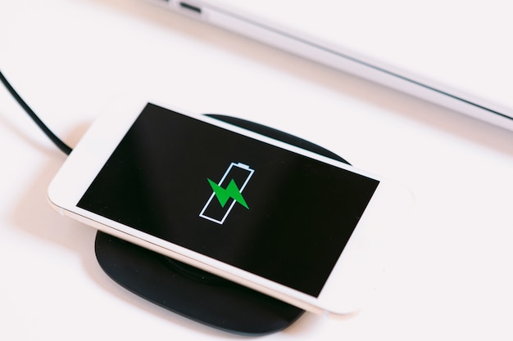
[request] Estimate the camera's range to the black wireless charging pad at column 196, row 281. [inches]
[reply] The camera is 19.3 inches from the black wireless charging pad at column 196, row 281.
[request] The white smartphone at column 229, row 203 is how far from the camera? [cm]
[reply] That's 49.9 centimeters.
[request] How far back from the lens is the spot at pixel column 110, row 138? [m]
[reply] Close to 0.520 meters.
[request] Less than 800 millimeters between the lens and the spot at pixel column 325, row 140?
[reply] Yes.
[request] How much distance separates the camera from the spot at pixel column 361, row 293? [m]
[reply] 0.475 meters or so.
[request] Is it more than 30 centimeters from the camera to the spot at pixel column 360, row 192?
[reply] Yes.
